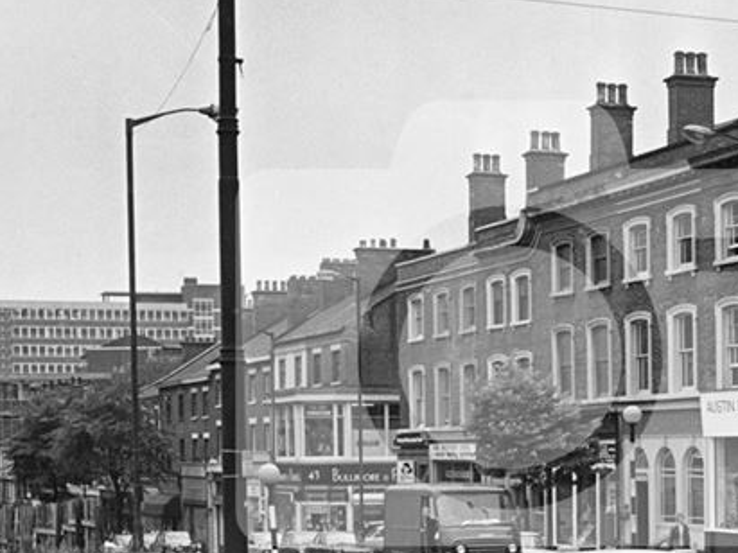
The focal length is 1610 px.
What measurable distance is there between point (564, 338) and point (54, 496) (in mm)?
22663

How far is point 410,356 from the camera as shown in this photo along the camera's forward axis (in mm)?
41203

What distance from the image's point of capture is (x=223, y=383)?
1757 centimetres

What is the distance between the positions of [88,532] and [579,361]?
16815 mm

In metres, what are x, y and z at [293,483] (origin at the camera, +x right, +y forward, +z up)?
(-2.20, 47.17, -6.06)

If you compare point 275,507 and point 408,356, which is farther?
point 275,507

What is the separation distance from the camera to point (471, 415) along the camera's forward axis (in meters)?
39.4

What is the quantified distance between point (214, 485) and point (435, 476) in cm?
1834

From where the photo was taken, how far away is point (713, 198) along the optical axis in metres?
39.7

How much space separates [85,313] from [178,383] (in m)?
7.86

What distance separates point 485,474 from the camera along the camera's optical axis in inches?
1609

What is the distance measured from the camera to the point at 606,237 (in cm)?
3771

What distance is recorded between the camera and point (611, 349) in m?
38.5

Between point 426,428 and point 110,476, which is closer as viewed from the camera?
point 426,428

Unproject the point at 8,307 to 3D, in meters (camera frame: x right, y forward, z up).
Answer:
(-10.60, 48.73, -0.96)

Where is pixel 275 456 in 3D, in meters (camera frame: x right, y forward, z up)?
(-2.74, 47.73, -5.32)

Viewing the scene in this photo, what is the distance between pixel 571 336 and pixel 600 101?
18.1ft

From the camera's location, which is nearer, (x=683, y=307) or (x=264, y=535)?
(x=683, y=307)

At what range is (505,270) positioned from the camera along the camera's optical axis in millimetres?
36248

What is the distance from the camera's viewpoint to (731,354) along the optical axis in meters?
38.1

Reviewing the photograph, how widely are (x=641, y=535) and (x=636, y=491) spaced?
1151mm
